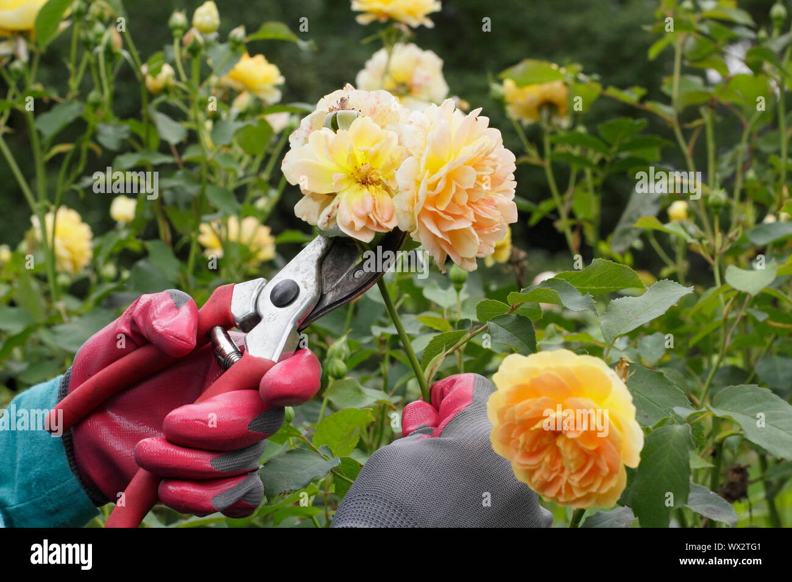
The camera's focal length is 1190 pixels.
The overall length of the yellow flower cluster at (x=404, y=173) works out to 118 mm.
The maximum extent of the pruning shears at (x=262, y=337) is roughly 200 mm.
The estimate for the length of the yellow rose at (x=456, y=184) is 85 mm.
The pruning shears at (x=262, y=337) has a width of 48 mm.
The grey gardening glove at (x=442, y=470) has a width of 85 mm.
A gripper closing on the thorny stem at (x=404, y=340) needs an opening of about 5 mm.
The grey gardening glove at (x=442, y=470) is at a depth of 584 mm.
